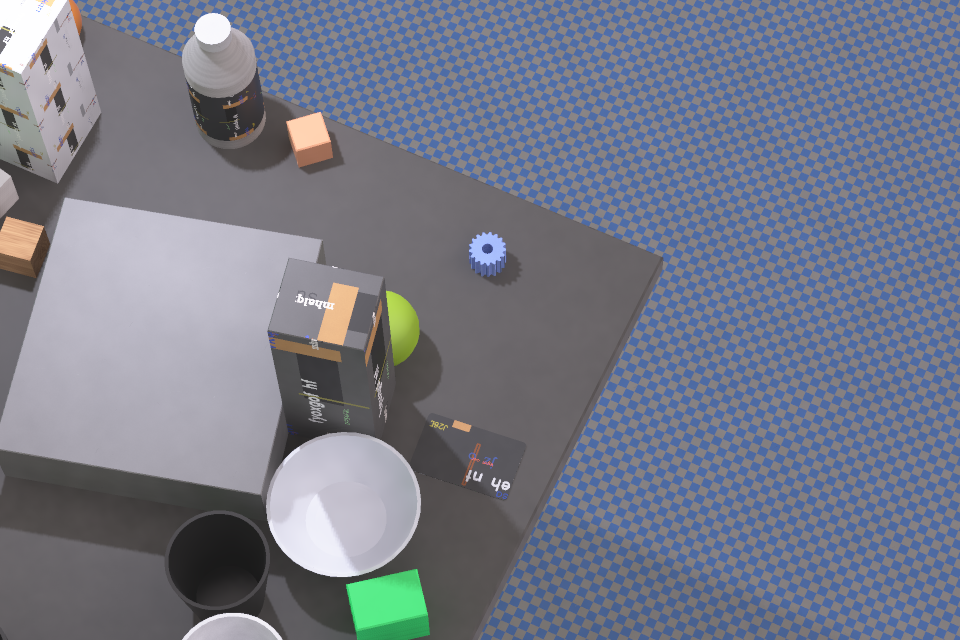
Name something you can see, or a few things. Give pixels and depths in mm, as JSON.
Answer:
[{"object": "block", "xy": [22, 247], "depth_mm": 2265}, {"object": "bottle", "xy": [223, 83], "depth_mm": 2243}]

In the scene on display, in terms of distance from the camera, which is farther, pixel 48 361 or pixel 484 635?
pixel 484 635

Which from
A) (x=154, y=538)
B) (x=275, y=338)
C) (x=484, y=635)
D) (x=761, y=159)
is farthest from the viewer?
(x=761, y=159)

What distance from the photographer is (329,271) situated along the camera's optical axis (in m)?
2.060

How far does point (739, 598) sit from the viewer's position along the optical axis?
9.756ft

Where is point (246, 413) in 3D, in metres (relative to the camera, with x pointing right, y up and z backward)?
(-0.189, -0.076, -2.169)

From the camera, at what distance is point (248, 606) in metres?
2.095

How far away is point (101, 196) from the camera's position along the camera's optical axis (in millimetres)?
2323

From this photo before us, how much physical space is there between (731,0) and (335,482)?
129.1 cm

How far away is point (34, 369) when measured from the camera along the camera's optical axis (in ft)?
7.181

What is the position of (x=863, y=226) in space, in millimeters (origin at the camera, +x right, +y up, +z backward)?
(454, 111, -3166)

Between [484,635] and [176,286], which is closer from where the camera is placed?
[176,286]

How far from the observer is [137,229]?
224.2 centimetres

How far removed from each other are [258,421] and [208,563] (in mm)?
121

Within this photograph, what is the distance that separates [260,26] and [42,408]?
1.204 metres

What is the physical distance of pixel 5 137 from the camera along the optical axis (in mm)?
2290

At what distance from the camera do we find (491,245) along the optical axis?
2273 millimetres

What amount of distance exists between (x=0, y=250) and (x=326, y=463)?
338 mm
